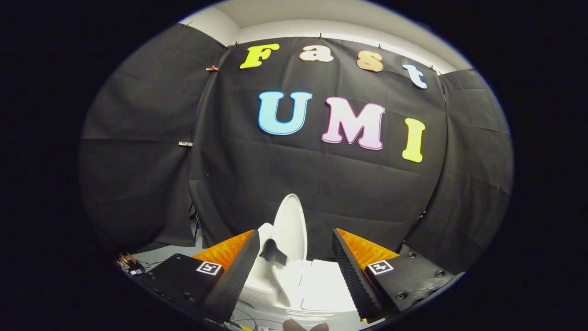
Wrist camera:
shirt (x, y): No shirt in this image.
black cloth wall (x, y): (321,184)
